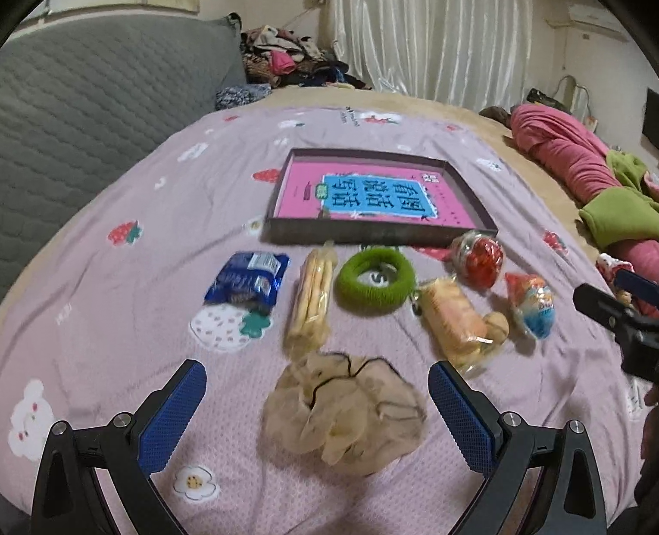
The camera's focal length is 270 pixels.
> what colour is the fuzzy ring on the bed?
the fuzzy ring is green.
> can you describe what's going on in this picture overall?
a bed with a printed sheet has a tray, some wrapped snacks, a fuzzy ring and a sheer scrunched piece of fabric laid out on it. gripper jaws with blue pads reach in from the bottom, with another dark gripper part at the right edge. behind the bed there's a pile of clothes and a shiny pale curtain.
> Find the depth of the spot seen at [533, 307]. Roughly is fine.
20 cm
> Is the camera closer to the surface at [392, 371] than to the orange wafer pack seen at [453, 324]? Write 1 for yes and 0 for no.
1
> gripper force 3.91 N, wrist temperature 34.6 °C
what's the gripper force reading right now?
3.91 N
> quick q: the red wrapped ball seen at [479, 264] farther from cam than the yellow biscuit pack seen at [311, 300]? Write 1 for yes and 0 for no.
1
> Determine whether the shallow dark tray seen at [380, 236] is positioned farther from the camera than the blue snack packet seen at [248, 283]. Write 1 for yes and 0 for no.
1
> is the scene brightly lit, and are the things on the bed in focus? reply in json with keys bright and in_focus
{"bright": true, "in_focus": true}
